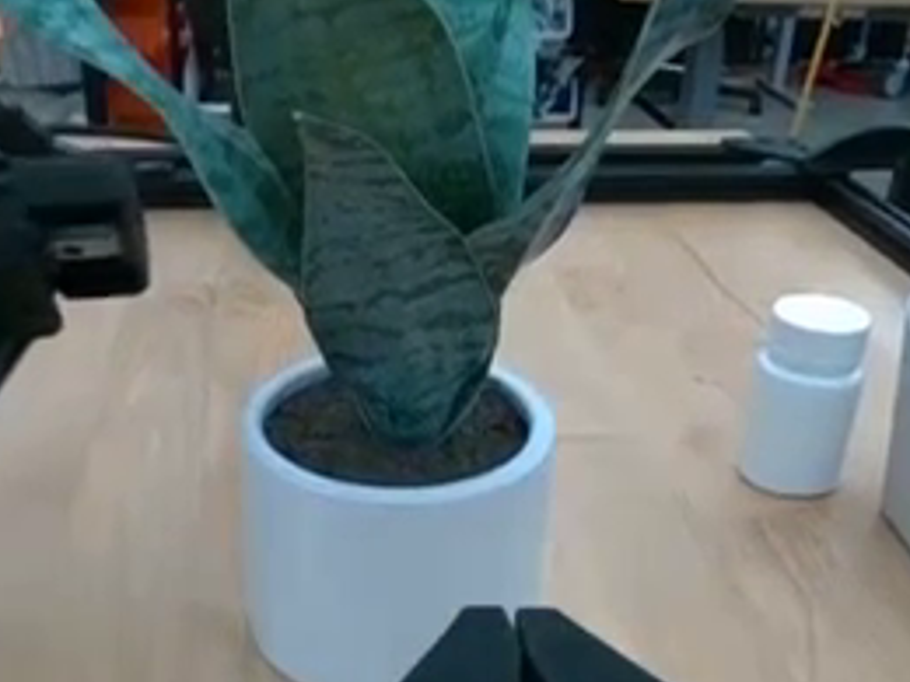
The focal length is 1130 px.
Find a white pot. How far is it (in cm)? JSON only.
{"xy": [397, 536], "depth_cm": 30.6}
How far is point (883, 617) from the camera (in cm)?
37.6
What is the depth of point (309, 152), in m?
0.235
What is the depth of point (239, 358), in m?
0.542
